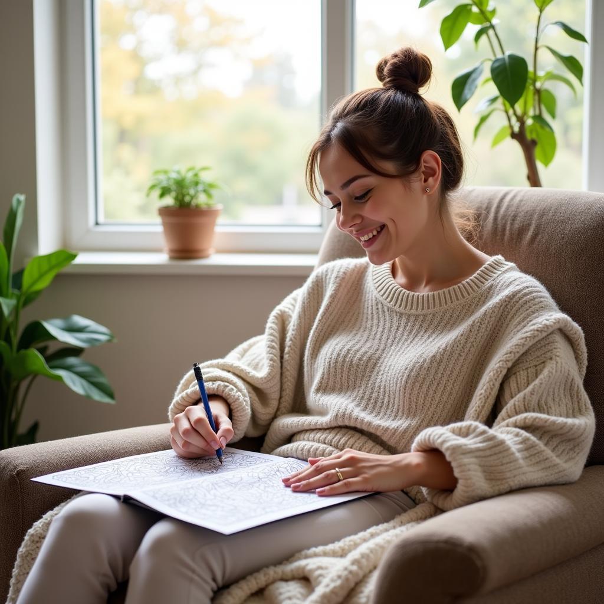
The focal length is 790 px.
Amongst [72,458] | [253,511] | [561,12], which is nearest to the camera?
[253,511]

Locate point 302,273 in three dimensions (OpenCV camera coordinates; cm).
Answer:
(0, -8, 226)

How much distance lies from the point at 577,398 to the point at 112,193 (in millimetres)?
1749

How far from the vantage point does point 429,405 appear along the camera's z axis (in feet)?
4.48

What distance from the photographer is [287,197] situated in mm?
2521

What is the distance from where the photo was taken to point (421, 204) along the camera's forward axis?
146cm

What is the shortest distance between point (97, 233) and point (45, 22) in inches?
25.1

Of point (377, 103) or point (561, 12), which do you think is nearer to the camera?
point (377, 103)

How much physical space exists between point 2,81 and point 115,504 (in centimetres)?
149

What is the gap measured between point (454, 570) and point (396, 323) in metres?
0.61

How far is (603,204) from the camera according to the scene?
1439 millimetres

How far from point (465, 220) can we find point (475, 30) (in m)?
0.93

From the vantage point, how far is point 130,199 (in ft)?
8.37

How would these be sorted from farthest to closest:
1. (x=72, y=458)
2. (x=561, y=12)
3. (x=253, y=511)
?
(x=561, y=12) → (x=72, y=458) → (x=253, y=511)

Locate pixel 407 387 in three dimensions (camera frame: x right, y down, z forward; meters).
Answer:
(0.19, 0.15, 1.39)

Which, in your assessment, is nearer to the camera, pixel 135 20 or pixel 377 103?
pixel 377 103

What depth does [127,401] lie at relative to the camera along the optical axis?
240 centimetres

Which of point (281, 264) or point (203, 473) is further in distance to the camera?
point (281, 264)

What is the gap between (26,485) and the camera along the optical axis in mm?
1312

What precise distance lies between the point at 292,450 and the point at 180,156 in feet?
4.35

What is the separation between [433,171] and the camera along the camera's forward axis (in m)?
1.45

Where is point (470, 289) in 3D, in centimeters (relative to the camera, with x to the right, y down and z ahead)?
(30, -2, 140)

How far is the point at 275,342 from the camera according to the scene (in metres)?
1.65
